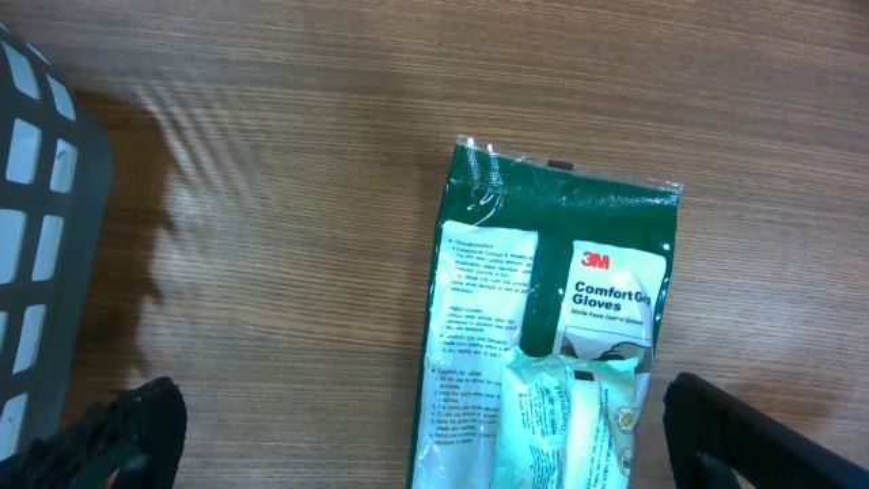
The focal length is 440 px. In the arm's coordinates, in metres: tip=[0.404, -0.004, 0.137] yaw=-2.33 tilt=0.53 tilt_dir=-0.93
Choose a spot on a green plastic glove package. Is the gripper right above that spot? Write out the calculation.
Green plastic glove package: pixel (557, 232)
Spot straight below the gripper: (406, 324)
Error right in the picture ≈ 0.078 m
Error up in the picture ≈ 0.051 m
Picture right, in the arm's axes = (cos(yaw), sin(yaw)) = (cos(-2.33), sin(-2.33)) = (-0.688, -0.725)
Picture up, in the arm's axes = (-sin(yaw), cos(yaw)) = (0.725, -0.688)
Move = error right × picture right + error up × picture up = 0.078 × (-0.688, -0.725) + 0.051 × (0.725, -0.688) = (-0.017, -0.092) m
New position = tip + move = (0.404, -0.004) + (-0.017, -0.092) = (0.387, -0.096) m
Length of the move = √((-0.017)² + (-0.092)²) = 0.094 m
Lined up (within 0.02 m)? 0.094 ≥ 0.02, so no
